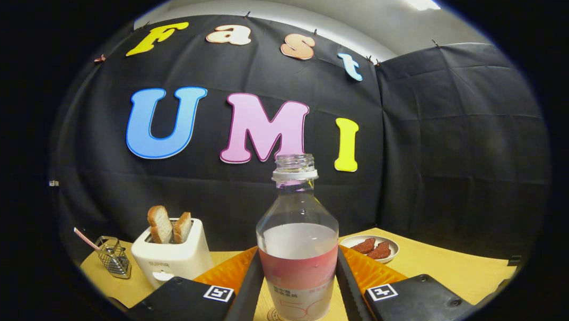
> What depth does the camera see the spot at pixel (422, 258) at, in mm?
336 mm
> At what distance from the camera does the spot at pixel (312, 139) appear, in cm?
75.5 cm
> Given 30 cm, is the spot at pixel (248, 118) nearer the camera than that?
No
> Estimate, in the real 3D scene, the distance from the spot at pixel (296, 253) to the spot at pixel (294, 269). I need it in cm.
1.4 cm
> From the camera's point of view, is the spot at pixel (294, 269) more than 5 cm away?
Yes
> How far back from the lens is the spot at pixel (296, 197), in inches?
4.3 in
